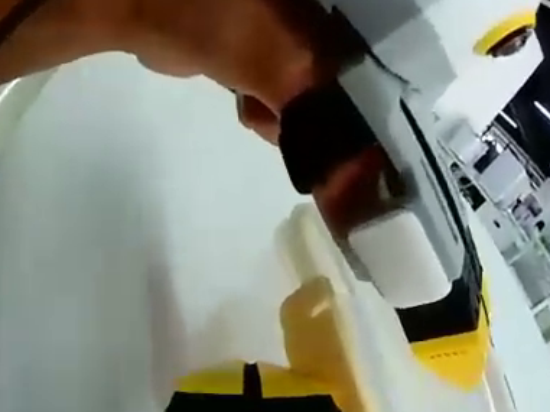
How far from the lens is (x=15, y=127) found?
16.5cm

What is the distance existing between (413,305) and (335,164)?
49mm

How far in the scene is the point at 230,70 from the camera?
3.45 inches

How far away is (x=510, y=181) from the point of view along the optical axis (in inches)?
77.03

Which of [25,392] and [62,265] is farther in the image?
[62,265]

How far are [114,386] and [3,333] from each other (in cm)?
6.1

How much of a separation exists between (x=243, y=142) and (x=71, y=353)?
264mm

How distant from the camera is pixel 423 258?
0.077 metres

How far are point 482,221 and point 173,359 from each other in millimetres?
2591

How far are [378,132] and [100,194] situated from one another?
17.4 centimetres

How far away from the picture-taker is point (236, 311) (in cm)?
17.6

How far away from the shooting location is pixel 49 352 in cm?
9.9

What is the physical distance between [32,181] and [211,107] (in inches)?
9.09

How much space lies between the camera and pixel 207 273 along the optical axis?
7.23 inches

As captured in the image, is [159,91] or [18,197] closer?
[18,197]

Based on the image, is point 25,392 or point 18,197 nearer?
point 25,392

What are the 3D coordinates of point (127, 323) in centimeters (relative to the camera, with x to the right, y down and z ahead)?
(-7.4, 5.9, 13.3)

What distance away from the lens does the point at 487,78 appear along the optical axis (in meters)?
2.447

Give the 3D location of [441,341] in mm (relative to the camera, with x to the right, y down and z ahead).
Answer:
(58, 45, 86)

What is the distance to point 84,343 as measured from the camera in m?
0.113

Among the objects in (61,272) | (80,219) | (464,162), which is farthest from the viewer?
(464,162)

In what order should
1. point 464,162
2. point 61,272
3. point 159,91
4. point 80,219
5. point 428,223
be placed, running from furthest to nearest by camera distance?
point 464,162
point 159,91
point 80,219
point 61,272
point 428,223

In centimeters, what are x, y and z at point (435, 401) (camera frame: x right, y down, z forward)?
(15.3, 17.5, 21.0)
